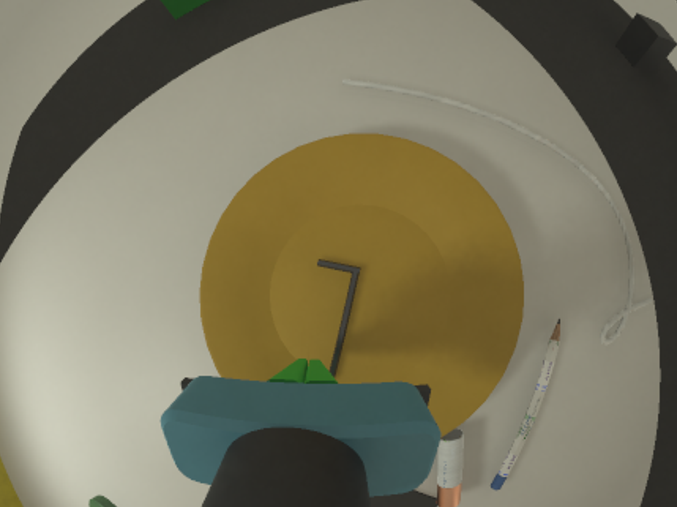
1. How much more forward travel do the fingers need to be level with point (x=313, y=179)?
approx. 4.0 cm
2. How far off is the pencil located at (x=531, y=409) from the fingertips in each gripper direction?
right by 15.8 cm / down by 4.1 cm / back by 2.1 cm
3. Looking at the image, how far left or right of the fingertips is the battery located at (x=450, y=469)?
right by 9.4 cm
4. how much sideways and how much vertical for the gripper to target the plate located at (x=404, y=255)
right by 6.1 cm / up by 6.4 cm
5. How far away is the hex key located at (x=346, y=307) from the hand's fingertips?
approx. 4.4 cm
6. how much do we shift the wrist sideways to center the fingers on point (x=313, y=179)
right by 0.1 cm
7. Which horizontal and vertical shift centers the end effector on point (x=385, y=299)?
right by 4.8 cm / up by 3.6 cm
